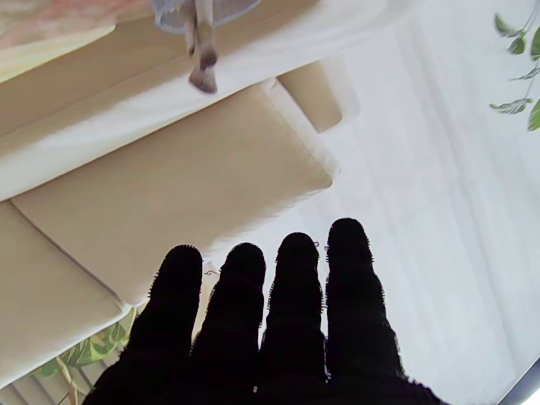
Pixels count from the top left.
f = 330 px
Taking 32cm as the threshold, is the surface at (367, 111) beyond it from the camera? Reply YES or NO.
Answer:
YES
Would you say the surface at (188, 88) or the surface at (358, 119) is farther from the camera?
Answer:
The surface at (358, 119) sits farther back.
What's the depth of the surface at (18, 335) in this frame?
Answer:
Its depth is about 46.1cm.
